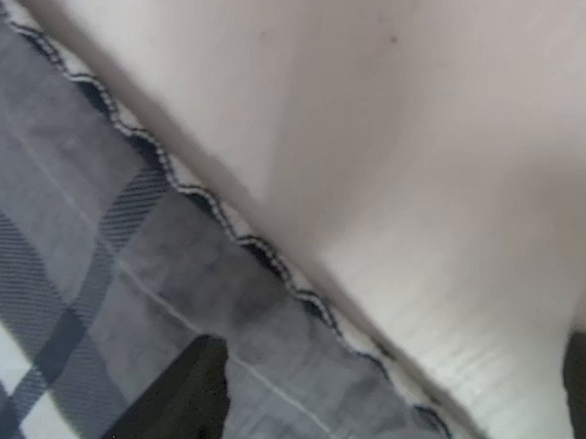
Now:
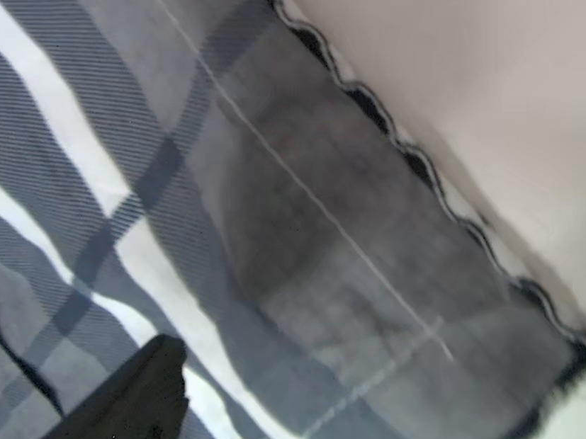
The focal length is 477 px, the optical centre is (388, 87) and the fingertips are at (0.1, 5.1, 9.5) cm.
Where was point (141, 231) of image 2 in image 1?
[45, 407]
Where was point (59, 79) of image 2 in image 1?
out of view
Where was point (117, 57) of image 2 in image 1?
[14, 229]
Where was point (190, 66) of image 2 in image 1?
[89, 241]
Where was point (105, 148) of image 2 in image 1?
[3, 323]
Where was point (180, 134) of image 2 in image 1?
[82, 304]
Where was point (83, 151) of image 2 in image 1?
out of view
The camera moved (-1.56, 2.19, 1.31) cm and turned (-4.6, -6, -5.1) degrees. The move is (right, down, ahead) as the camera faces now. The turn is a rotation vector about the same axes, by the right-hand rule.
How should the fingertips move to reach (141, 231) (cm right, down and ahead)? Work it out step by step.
In image 1: (45, 407)
Lens distortion: small, but non-square pixels can throw off triangulation
Depth by eye ≈ 12.1 cm
Right of the camera ≈ -6.3 cm
Down from the camera ≈ 3.4 cm
Offset = (right, down, depth) - fingertips = (-6.3, 3.4, 12.1) - (0.1, 5.1, 9.5) = (-6.4, -1.7, 2.6) cm
Would closing now pinch that exact spot? no
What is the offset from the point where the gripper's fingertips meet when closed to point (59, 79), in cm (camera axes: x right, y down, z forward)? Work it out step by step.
In image 1: out of view, so can't triangulate
Depth by eye ≈ 11.6 cm
Right of the camera = (x - centre x) · depth / focal length = (59 - 388) · 11.6 / 477 = -8.0 cm
Down from the camera = (y - centre y) · depth / focal length = (79 - 87) · 11.6 / 477 = -0.2 cm
Offset = (right, down, depth) - fingertips = (-8.0, -0.2, 11.6) - (0.1, 5.1, 9.5) = (-8.1, -5.3, 2.1) cm
Would closing now pinch that exact spot? no
